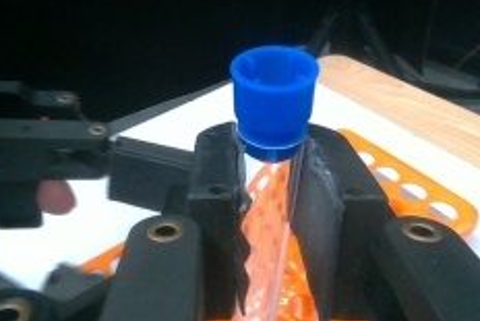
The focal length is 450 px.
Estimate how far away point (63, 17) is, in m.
1.021
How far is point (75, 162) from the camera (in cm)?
15.6
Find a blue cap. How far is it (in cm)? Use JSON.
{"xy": [274, 71], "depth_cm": 7.7}
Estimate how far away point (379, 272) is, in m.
0.073
